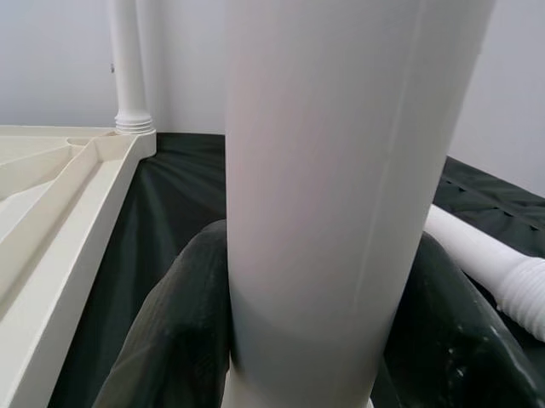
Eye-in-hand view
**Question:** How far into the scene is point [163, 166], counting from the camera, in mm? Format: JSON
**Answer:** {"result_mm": 489}

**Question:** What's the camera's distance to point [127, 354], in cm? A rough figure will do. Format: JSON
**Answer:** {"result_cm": 6}

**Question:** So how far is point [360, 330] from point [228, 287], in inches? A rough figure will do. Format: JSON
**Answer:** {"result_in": 1}

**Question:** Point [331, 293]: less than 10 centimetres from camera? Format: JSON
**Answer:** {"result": true}

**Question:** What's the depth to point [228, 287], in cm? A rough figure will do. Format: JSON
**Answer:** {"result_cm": 7}

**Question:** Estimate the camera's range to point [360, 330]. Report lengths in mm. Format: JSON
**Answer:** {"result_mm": 61}

